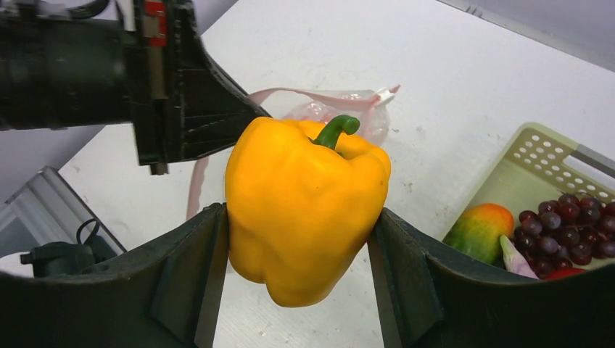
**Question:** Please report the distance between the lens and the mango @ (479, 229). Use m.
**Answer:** Close to 0.381 m.

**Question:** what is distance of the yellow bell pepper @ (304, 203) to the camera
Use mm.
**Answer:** Maybe 122 mm.

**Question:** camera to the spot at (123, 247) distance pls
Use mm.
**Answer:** Close to 507 mm.

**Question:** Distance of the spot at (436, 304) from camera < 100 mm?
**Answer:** yes

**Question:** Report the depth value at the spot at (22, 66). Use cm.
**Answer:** Around 14.2 cm.

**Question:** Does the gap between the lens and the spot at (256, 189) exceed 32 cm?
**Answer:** no

